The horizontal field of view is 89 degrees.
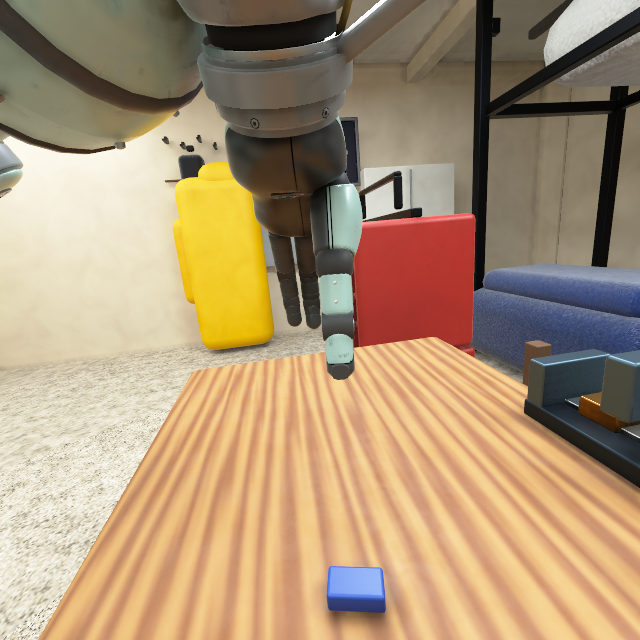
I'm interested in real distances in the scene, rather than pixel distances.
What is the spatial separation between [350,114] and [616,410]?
4.278m

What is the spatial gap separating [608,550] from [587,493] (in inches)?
3.00

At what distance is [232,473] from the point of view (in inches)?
18.11

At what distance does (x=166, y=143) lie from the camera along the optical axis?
350.1 centimetres

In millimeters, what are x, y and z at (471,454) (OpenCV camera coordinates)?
(213, 189, 454)

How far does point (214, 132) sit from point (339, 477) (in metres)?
4.138

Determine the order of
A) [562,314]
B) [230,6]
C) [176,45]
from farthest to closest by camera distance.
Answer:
[562,314] > [176,45] > [230,6]

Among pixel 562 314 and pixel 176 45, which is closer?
pixel 176 45

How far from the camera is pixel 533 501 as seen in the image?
0.369 metres

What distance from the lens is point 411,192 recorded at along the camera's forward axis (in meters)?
3.693

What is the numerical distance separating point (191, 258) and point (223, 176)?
35.69 inches

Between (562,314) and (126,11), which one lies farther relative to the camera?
(562,314)

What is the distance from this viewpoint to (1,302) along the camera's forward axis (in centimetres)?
366.5

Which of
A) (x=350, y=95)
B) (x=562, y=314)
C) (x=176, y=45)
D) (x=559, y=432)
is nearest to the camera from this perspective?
(x=176, y=45)

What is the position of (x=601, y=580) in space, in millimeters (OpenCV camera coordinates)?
(247, 228, 283)

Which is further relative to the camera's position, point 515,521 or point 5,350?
point 5,350

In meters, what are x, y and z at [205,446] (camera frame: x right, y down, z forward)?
(-0.188, 0.208, 0.529)

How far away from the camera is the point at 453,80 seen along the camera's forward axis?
392.4 cm

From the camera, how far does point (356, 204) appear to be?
0.179 m

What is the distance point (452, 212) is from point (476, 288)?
136.3cm

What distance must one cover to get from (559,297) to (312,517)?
2421 millimetres

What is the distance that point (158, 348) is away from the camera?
4.061 m

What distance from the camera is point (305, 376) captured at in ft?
2.523
